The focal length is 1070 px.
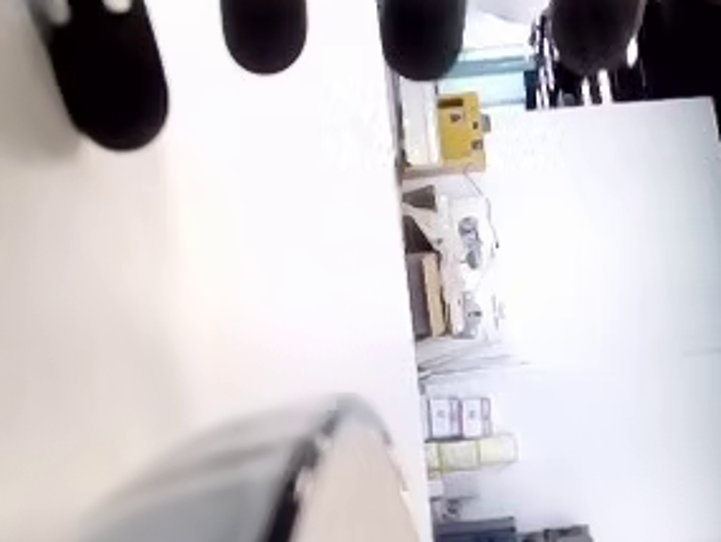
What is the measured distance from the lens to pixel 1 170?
0.110 m

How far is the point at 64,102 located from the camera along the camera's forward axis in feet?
0.417

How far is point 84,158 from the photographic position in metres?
0.137

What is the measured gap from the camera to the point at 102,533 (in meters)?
0.063

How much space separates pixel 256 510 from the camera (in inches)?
2.27

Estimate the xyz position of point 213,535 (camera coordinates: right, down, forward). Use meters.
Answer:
(-0.008, 0.014, 0.057)

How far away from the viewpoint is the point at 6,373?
0.345 ft

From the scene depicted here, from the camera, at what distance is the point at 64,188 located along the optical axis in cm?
12.9

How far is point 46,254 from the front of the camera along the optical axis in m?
0.120

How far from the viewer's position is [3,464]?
10.1 cm
